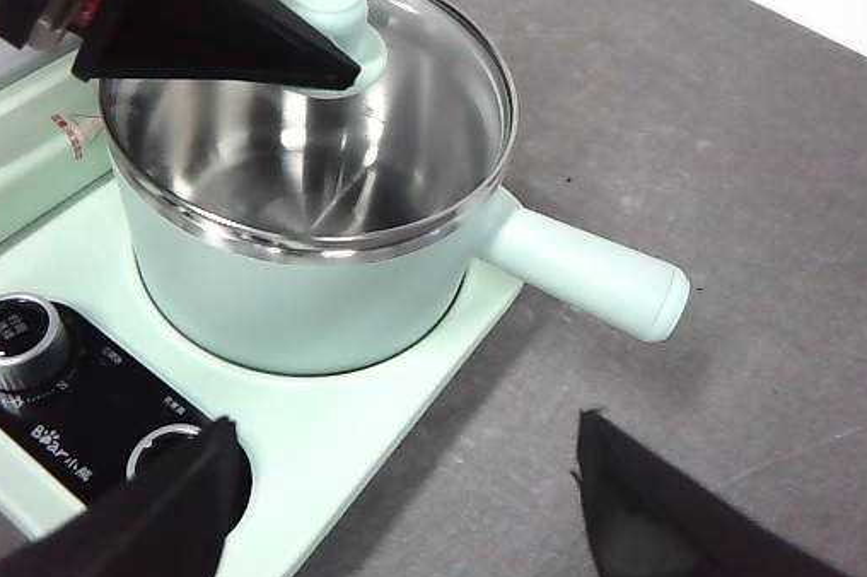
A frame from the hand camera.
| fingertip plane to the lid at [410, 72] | 22 centimeters |
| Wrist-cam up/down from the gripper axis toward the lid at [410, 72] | up |
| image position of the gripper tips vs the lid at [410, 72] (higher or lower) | lower |
